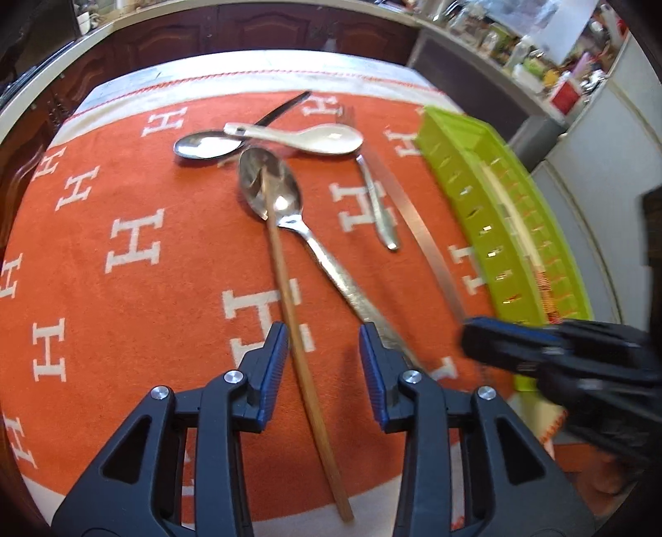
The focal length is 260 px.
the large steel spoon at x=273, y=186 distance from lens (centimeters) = 16.7
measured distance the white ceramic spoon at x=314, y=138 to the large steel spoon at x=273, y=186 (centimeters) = 7.4
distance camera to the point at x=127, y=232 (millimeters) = 143
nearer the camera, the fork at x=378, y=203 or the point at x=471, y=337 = point at x=471, y=337
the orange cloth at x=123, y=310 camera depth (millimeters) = 121
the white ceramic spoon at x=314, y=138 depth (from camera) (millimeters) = 207
